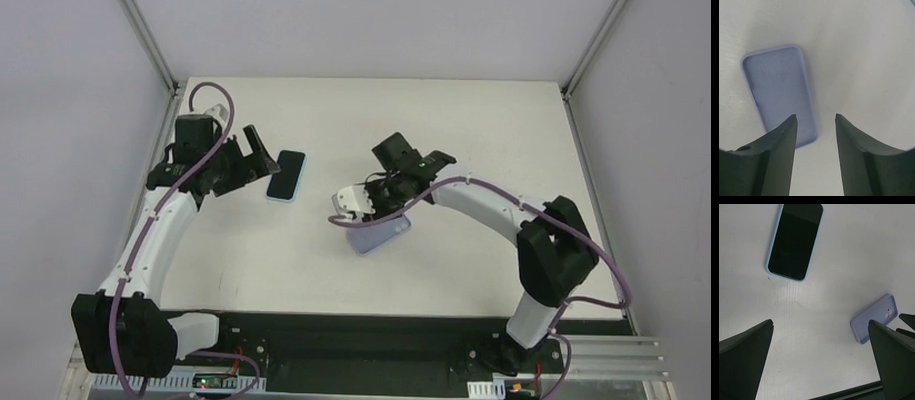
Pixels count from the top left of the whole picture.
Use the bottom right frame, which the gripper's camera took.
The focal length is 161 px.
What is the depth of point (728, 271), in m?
0.249
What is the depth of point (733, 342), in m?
0.092
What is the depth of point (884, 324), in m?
0.443
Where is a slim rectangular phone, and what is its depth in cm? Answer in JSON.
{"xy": [795, 241], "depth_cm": 28.0}
